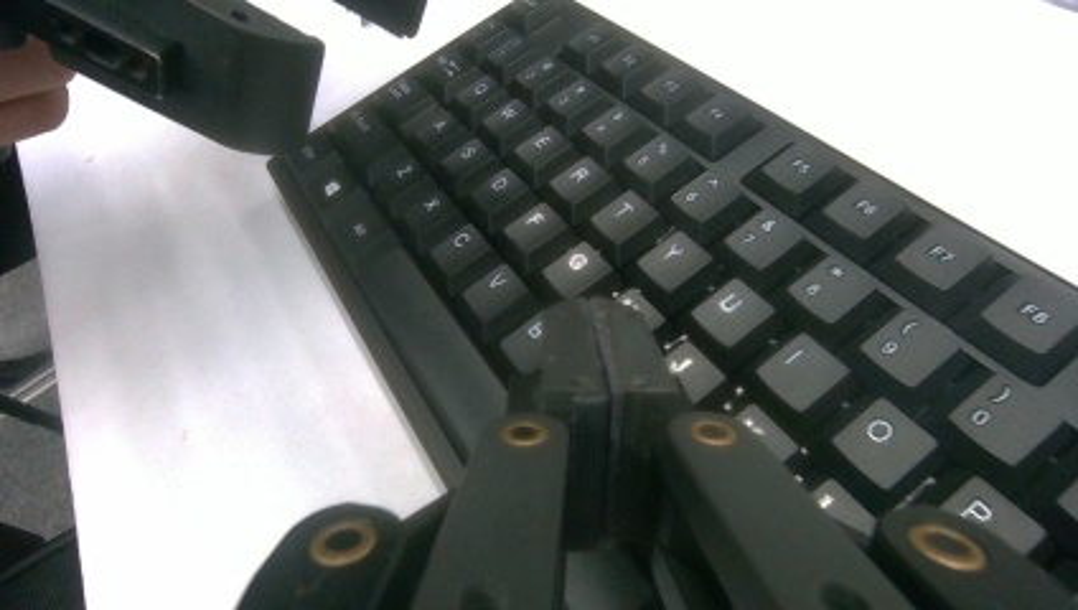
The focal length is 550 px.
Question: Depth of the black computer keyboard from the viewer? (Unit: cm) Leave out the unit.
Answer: 11

